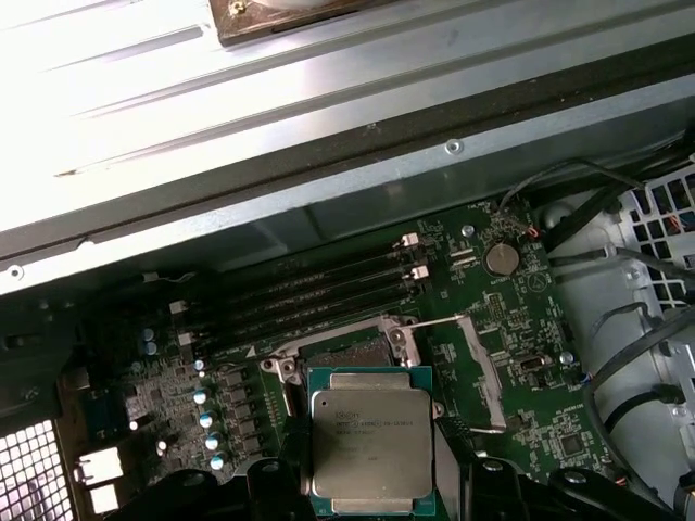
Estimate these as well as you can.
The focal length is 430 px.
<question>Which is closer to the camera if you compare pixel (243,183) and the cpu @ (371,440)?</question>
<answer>pixel (243,183)</answer>
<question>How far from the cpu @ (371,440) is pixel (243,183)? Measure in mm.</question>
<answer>96 millimetres</answer>
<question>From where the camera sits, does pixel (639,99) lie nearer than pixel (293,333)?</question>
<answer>yep</answer>
